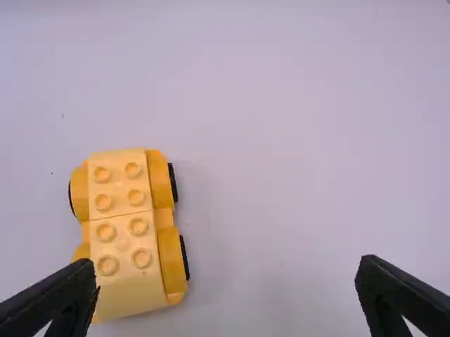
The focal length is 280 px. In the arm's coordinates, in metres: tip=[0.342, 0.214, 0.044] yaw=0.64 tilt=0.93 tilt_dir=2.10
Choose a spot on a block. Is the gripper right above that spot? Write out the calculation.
Block: at (117, 173)
Going straight down, the gripper lands at: (209, 289)
Error right in the picture: about -0.055 m
Error up in the picture: about 0.056 m
Picture right, in the arm's axes = (cos(yaw), sin(yaw)) = (cos(0.64), sin(0.64)) = (0.802, 0.597)
Picture up, in the arm's axes = (-sin(yaw), cos(yaw)) = (-0.597, 0.802)
Move = error right * picture right + error up * picture up = -0.055 * (0.802, 0.597) + 0.056 * (-0.597, 0.802) = (-0.078, 0.012) m
Target = tip + move = (0.342, 0.214) + (-0.078, 0.012) = (0.264, 0.226) m
Distance to move = sqrt((-0.078)^2 + 0.012^2) = 0.079 m
Lined up (within 0.02 m)? 0.079 >= 0.02, so no
